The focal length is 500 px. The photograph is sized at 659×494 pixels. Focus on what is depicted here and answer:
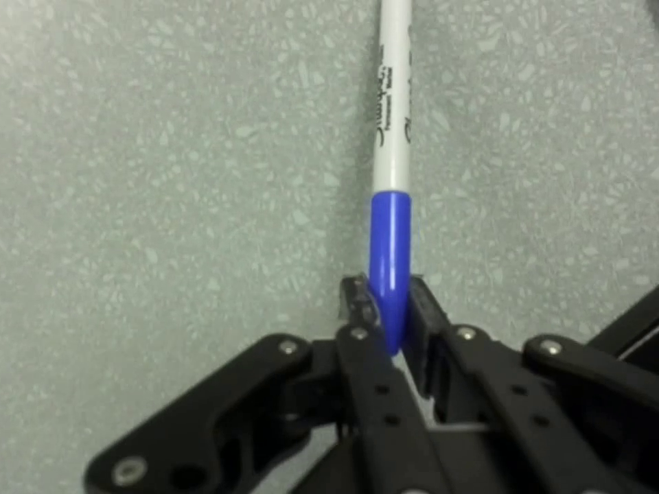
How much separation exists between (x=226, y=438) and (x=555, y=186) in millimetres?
169

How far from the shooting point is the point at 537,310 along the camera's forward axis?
226mm

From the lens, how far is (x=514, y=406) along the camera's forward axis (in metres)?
0.096

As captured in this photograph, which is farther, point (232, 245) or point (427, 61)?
point (232, 245)

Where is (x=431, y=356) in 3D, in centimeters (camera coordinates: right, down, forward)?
(2.7, 2.9, 13.8)

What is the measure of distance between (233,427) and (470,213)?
150mm

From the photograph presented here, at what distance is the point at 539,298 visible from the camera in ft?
0.735

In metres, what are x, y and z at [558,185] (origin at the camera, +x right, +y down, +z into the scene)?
(0.090, -0.024, 0.208)

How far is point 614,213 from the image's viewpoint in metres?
0.209

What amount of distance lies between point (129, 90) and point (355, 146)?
0.100 meters

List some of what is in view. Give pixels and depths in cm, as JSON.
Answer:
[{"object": "marker", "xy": [391, 241], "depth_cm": 16.2}]

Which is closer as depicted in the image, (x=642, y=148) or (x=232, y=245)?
(x=642, y=148)

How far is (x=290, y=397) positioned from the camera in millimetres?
117

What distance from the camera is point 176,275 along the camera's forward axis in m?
0.240

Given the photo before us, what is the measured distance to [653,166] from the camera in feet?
0.664

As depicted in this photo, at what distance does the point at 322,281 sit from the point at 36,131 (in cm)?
14.9

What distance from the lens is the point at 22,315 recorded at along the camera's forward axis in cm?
25.7

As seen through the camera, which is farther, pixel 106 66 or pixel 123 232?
pixel 123 232
